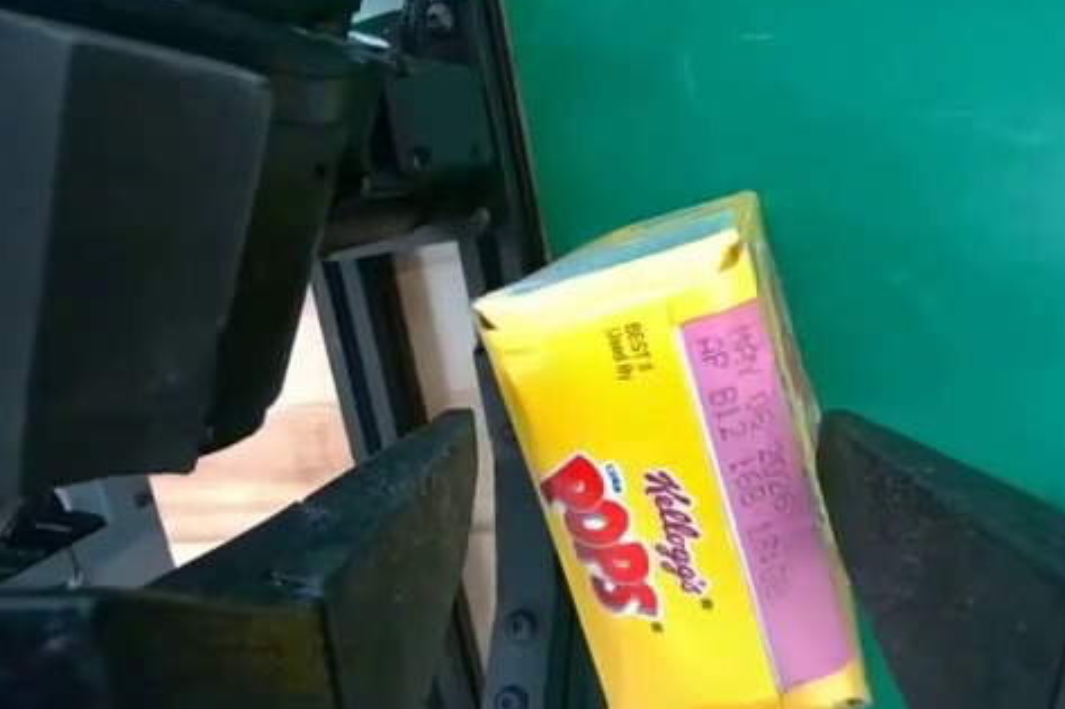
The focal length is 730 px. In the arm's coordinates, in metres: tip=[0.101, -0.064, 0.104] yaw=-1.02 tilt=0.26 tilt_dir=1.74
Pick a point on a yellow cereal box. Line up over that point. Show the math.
Yellow cereal box: pixel (690, 487)
Spot straight below the gripper: (650, 440)
Gap right in the image ≈ 0.008 m
Gap up in the image ≈ -0.001 m
Image right, in the arm's axes = (cos(yaw), sin(yaw)) = (cos(-1.02), sin(-1.02)) = (0.523, -0.852)
Image up, in the arm's axes = (-sin(yaw), cos(yaw)) = (0.852, 0.523)
Move = gap right × image right + gap up × image up = 0.008 × (0.523, -0.852) + (-0.001) × (0.852, 0.523) = (0.003, -0.007) m
Goal = tip + move = (0.101, -0.064) + (0.003, -0.007) = (0.104, -0.071) m
Length of the move = √(0.003² + (-0.007)²) = 0.008 m
Lined up before moving (within 0.02 m)? 0.008 < 0.02, so yes
